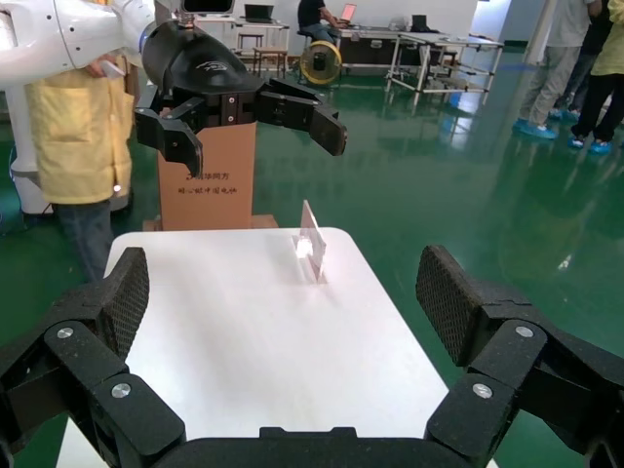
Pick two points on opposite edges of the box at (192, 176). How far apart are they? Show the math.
Physical size ~ 29.7 cm
Endpoints: (159, 178), (253, 175)
Apparent size = sqrt((253 - 159)**2 + (178 - 175)**2) = 94 px
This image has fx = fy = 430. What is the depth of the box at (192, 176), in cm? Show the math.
Depth = focal length * physical size / apparent size = 430 * 29.7 / 94 = 135.9 cm
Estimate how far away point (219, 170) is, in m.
1.346
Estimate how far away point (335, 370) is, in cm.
62.4
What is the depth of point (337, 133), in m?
0.281
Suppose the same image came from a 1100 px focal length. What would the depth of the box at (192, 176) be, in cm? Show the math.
Depth = focal length * physical size / apparent size = 1100 * 29.7 / 94 = 347.6 cm
